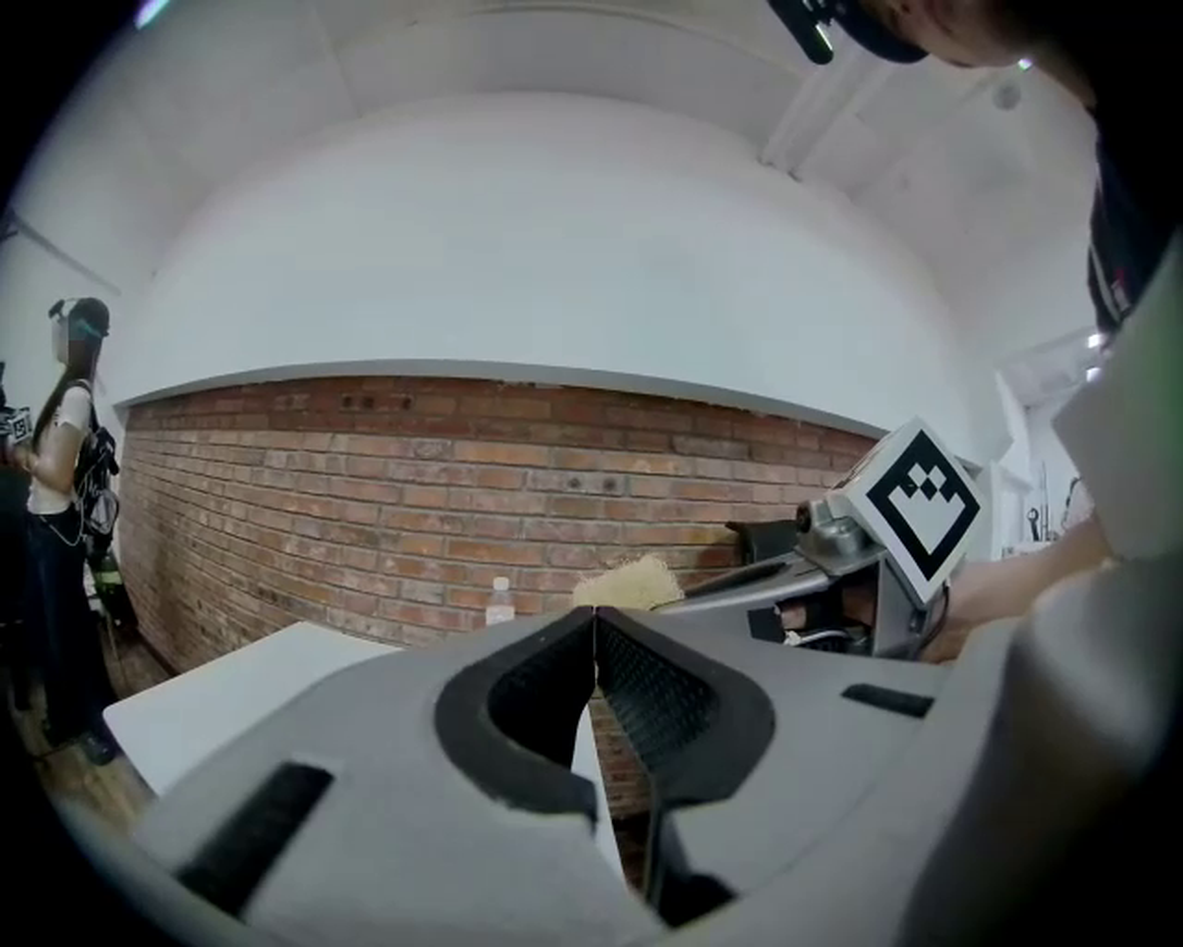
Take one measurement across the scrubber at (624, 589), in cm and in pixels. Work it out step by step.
Real span ≈ 6.5 cm
Endpoints: (576, 606), (674, 573)
Span in pixels = √((674 - 576)² + (606 - 573)²) = 103 px
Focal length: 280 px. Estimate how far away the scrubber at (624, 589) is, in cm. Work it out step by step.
Depth = focal length × real span / span in pixels = 280 × 6.5 / 103 = 17.7 cm
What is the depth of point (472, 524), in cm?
62.1
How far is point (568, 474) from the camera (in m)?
0.663
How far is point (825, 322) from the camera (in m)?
0.640
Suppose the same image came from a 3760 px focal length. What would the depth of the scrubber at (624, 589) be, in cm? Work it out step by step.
Depth = focal length × real span / span in pixels = 3760 × 6.5 / 103 = 237.3 cm
